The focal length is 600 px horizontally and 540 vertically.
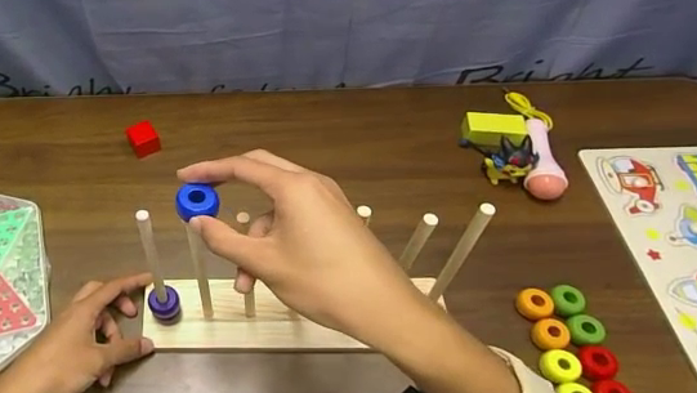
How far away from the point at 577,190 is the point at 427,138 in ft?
0.514

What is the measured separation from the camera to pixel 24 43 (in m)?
0.622

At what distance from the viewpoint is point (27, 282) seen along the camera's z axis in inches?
22.51

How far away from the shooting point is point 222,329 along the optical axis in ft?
1.892

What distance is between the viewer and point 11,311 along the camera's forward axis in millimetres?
556

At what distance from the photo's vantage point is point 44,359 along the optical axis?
1.523 feet

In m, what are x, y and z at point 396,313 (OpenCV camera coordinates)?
(0.021, 0.063, 0.340)

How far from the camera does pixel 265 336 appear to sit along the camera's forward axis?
22.93 inches

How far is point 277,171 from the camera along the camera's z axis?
1.191 feet

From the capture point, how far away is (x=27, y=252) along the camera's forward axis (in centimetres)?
58.7

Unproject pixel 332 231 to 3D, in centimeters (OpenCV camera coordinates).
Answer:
(-0.9, 2.0, 34.4)

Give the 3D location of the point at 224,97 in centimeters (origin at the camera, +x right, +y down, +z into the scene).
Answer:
(-15.3, -13.6, 75.5)

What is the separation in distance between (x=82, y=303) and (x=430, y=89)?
1.665ft

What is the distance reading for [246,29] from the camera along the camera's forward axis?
25.36 inches
